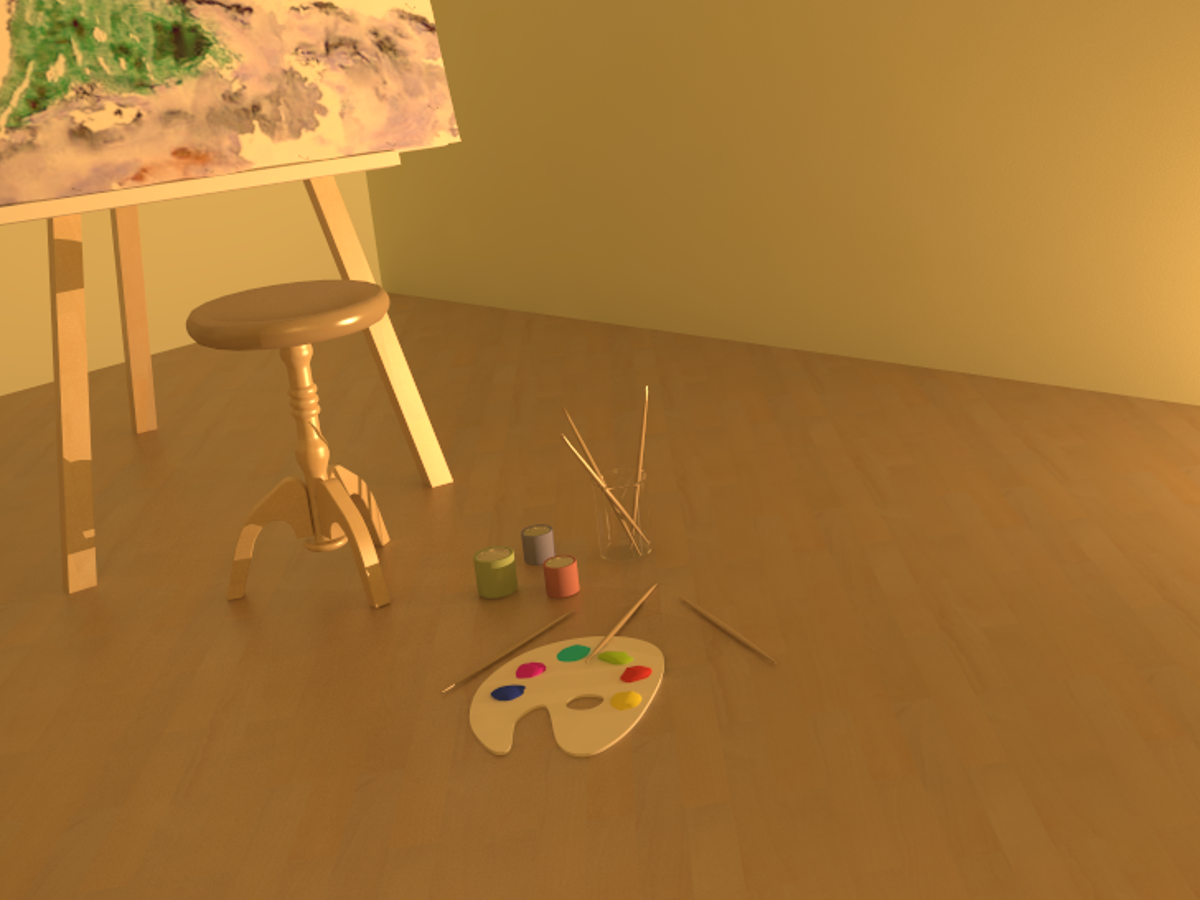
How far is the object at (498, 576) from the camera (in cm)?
267.8
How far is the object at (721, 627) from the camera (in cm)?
247.2
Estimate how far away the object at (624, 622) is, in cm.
252.0
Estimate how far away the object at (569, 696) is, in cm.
229.8
